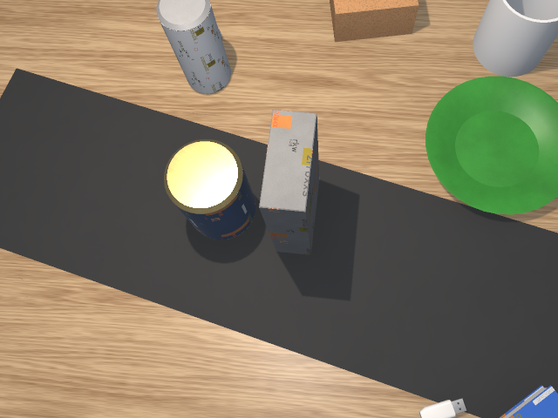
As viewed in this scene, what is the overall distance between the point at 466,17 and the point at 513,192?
0.229 metres

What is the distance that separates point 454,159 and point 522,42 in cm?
14.0

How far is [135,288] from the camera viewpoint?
613 mm

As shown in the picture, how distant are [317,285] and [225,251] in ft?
0.350

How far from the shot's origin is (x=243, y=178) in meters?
0.532

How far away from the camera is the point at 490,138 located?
0.625 meters

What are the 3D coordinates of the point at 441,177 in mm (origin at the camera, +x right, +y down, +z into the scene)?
(175, -34, 601)

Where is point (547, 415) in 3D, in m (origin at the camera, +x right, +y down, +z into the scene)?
(0.252, 0.194, 0.519)

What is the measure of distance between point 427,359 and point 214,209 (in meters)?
0.263

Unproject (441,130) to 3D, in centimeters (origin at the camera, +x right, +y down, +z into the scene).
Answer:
(18.1, -8.8, 62.3)

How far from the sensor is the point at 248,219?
60.4 cm

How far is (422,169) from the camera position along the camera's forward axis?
0.626 metres

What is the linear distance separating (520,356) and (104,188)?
48.2 cm

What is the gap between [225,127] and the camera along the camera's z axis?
66.0 cm

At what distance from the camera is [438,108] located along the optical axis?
624mm

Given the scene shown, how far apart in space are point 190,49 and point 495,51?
1.094ft

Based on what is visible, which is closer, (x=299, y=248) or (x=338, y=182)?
(x=299, y=248)

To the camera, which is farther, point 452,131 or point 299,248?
point 452,131

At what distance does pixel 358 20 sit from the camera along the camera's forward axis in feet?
2.106

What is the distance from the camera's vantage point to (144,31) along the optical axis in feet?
2.316
